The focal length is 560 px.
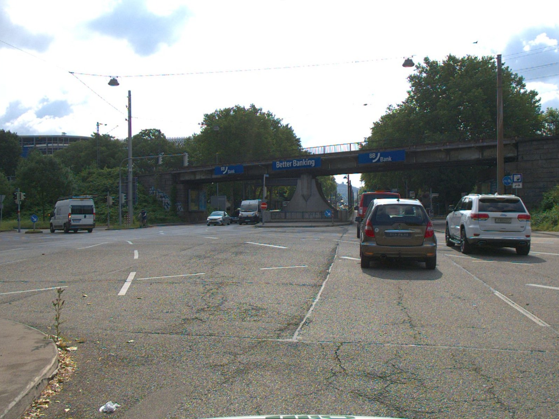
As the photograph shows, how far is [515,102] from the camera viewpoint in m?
79.2

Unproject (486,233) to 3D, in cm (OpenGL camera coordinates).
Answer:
(611, -66, -1663)

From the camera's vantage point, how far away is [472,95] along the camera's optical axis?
254ft

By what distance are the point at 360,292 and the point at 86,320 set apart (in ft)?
16.2

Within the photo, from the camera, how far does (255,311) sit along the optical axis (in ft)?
29.0

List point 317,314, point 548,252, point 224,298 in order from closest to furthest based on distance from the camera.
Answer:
1. point 317,314
2. point 224,298
3. point 548,252

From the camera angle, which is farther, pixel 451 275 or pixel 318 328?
pixel 451 275

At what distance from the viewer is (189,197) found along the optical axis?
246 ft

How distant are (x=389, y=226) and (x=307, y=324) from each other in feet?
19.9

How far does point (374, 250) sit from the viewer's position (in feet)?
43.8

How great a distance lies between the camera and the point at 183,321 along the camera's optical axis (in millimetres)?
8181

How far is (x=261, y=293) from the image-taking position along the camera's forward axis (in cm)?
1029

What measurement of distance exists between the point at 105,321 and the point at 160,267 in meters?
6.37

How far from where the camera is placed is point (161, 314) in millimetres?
8620

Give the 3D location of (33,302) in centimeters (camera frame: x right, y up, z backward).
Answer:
(-445, -161, -1022)

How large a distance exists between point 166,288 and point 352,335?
4.87 meters

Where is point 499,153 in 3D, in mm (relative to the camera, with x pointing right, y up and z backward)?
(17942, 4391, -45964)

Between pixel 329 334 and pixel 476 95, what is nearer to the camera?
pixel 329 334

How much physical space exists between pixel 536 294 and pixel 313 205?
4949cm

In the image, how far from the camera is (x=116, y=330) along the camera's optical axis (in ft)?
24.6

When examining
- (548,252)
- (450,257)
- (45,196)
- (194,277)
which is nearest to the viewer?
(194,277)

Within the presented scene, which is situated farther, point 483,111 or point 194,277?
point 483,111

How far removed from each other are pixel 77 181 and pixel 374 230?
64330 mm
